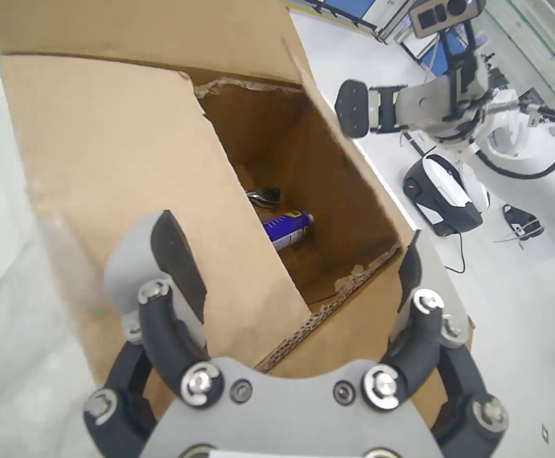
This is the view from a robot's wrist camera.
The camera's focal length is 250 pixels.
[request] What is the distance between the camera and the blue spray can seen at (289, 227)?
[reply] 0.335 metres.
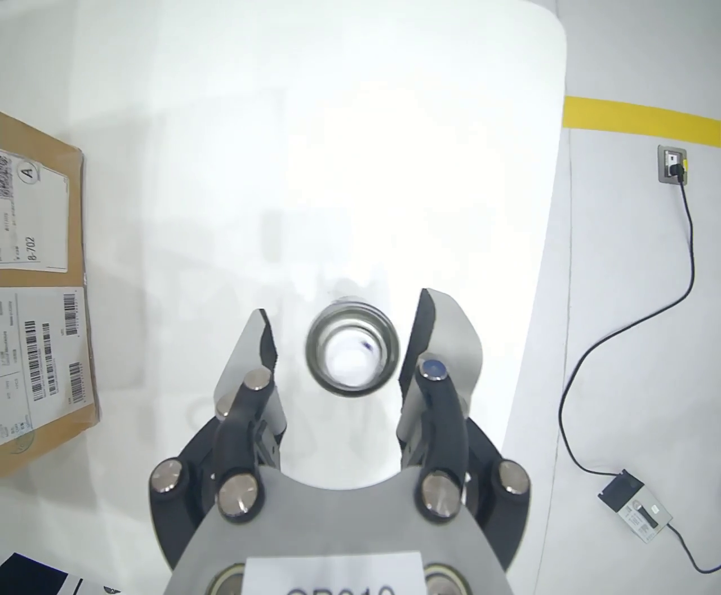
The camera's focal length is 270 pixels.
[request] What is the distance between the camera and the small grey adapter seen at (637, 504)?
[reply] 0.777 metres.
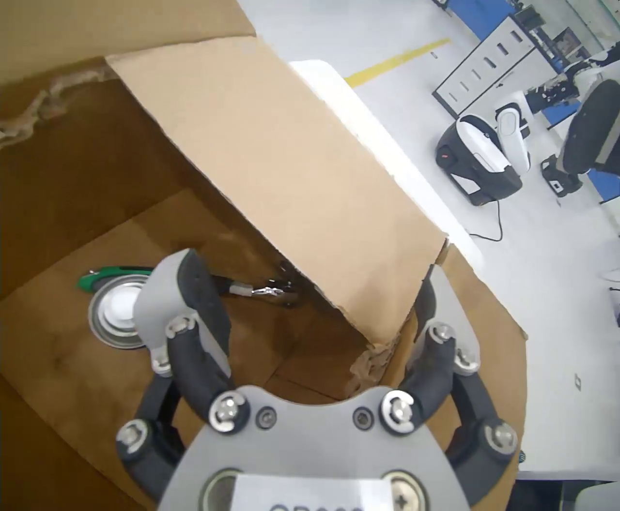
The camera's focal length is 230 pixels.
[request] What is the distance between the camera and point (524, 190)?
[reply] 2.428 metres.
